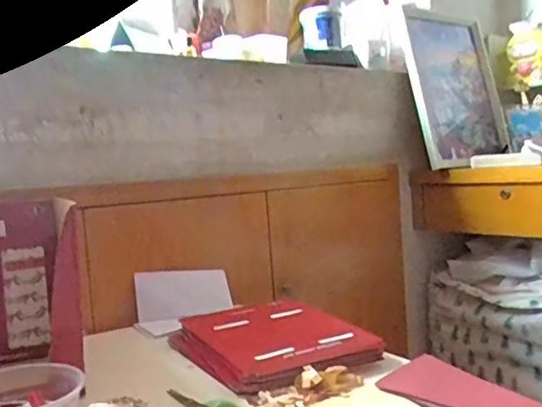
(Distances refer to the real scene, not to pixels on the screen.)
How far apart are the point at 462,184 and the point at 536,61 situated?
1.762ft

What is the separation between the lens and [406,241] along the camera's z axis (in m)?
1.51

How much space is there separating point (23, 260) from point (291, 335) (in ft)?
1.37

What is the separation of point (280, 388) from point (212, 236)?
1.755 feet

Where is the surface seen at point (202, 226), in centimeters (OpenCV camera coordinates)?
(-14.1, 4.7, 113.8)

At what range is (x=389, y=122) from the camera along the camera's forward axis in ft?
4.76

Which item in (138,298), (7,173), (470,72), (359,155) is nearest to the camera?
(7,173)

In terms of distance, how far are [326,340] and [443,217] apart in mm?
867

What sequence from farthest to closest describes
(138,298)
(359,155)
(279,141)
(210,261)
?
(359,155), (279,141), (210,261), (138,298)

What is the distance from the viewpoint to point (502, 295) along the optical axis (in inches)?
53.46

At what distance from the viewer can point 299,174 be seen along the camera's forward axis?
1.32 m

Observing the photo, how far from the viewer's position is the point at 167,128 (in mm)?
1114

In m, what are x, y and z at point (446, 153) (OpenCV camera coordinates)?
(0.538, -0.154, 1.687)

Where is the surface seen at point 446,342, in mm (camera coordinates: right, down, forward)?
(470, 372, 1469)

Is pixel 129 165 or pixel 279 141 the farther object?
pixel 279 141

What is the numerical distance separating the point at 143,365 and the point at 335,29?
3.329 ft

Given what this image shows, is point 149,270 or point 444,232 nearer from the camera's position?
point 149,270

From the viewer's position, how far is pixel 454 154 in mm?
1692

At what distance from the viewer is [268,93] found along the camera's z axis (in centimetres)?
124.5

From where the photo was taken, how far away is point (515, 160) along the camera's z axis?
50.90 inches

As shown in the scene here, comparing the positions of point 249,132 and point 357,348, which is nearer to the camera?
point 357,348

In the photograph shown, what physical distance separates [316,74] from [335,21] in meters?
0.20

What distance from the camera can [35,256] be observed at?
2.744 feet
